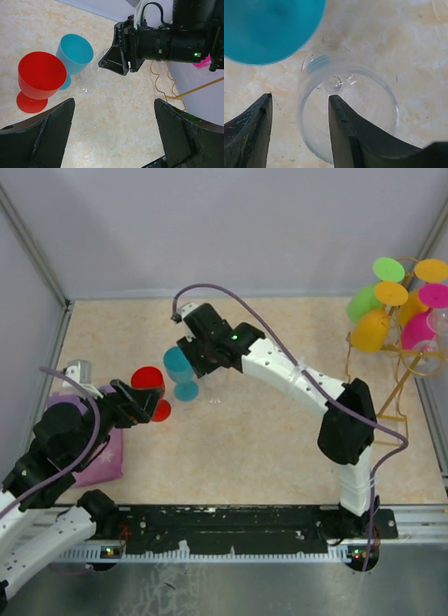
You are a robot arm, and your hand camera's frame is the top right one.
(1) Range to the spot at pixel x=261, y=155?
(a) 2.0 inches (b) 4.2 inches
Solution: (b) 4.2 inches
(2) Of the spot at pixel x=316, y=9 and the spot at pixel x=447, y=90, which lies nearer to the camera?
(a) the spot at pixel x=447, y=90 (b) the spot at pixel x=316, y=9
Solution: (b) the spot at pixel x=316, y=9
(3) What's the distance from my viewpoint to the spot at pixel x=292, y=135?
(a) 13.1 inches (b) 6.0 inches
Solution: (a) 13.1 inches
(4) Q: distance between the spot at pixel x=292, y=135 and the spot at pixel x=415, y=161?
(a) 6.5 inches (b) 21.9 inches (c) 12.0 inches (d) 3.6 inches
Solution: (c) 12.0 inches
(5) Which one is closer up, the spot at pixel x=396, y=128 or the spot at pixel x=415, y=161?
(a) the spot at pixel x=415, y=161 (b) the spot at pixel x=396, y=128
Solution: (a) the spot at pixel x=415, y=161
